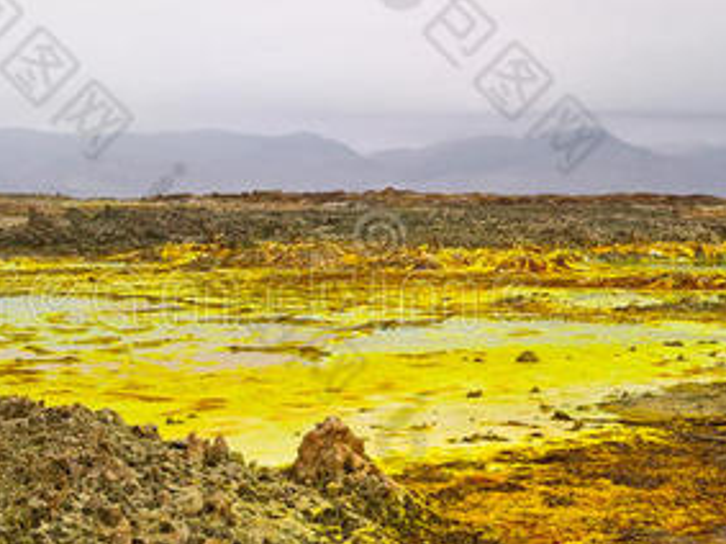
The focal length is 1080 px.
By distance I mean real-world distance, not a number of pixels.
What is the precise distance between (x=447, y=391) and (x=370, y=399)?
70.6 inches

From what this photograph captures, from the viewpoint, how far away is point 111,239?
6702cm

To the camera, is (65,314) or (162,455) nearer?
(162,455)

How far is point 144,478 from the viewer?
1206 centimetres

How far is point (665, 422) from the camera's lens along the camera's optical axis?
63.2ft

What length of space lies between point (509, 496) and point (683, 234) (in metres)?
63.2

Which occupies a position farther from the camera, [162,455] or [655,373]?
[655,373]

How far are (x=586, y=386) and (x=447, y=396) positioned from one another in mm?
3218

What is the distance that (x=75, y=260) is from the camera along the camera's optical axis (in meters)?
60.9

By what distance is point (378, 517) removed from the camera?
12.7 meters

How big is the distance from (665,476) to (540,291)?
29.7 metres

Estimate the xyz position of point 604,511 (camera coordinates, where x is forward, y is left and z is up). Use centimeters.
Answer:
(1360, -291, -293)

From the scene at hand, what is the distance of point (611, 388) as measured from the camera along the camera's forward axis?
2256 centimetres

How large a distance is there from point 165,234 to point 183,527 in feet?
194

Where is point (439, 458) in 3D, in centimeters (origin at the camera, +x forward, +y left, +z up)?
(1649, -114, -280)

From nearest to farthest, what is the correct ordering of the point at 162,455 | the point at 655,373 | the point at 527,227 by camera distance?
the point at 162,455, the point at 655,373, the point at 527,227

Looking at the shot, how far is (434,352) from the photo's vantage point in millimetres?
27338

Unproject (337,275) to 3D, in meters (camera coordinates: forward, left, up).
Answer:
(51.58, 1.26, -0.19)

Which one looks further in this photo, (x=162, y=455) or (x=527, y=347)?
(x=527, y=347)

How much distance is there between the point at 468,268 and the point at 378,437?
119 feet

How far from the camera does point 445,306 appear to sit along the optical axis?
127ft

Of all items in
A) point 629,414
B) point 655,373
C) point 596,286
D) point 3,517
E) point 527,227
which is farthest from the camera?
point 527,227

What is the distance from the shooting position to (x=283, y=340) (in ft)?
97.1
